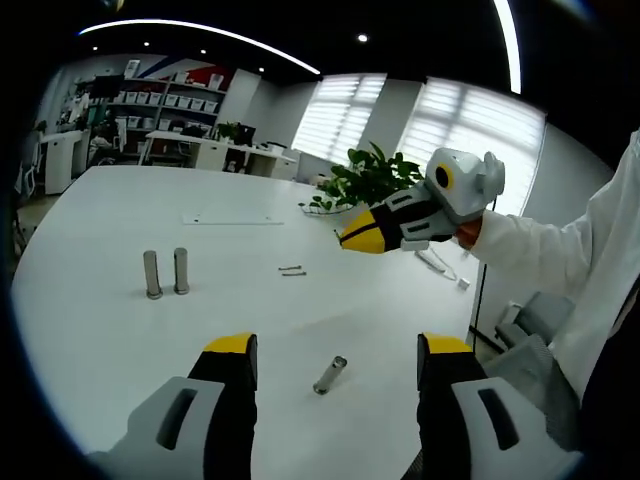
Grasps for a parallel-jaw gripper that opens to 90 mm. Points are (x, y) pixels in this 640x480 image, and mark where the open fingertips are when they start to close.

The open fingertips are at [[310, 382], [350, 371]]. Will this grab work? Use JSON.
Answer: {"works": true}

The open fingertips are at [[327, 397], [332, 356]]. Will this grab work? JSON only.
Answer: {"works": true}

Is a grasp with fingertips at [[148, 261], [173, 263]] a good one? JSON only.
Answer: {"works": false, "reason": "finger_hits_object"}

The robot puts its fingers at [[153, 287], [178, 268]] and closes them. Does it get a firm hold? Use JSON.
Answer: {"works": false, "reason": "finger_hits_object"}

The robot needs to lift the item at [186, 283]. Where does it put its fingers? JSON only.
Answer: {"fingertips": [[167, 269], [194, 270]]}

